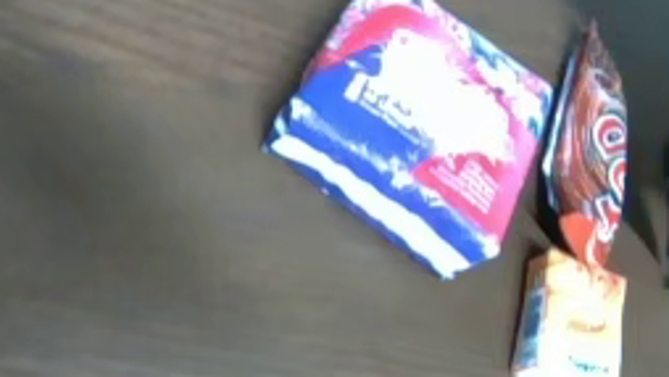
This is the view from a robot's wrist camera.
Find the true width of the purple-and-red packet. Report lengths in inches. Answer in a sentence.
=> I'd put it at 5.4 inches.
